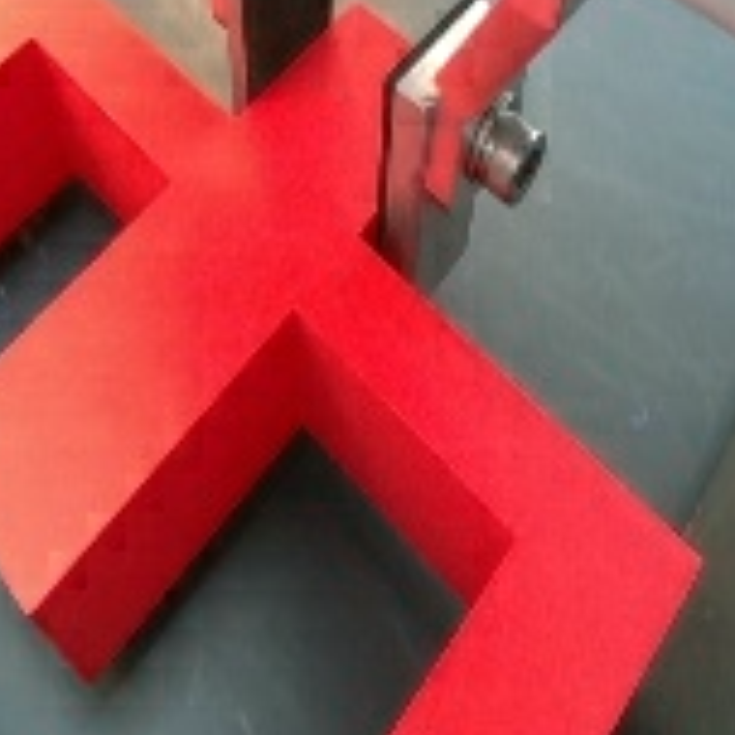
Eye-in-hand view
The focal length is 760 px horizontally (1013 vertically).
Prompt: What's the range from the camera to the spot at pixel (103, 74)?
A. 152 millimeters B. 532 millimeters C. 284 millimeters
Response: A

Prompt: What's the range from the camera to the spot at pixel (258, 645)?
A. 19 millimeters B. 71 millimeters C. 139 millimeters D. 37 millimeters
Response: C

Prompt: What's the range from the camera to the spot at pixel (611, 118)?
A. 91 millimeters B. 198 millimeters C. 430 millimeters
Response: B

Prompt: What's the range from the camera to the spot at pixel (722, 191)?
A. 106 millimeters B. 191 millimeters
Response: B

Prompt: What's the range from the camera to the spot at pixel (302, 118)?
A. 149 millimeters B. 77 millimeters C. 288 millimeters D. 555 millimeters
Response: A

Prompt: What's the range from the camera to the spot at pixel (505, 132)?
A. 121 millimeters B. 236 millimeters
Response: A

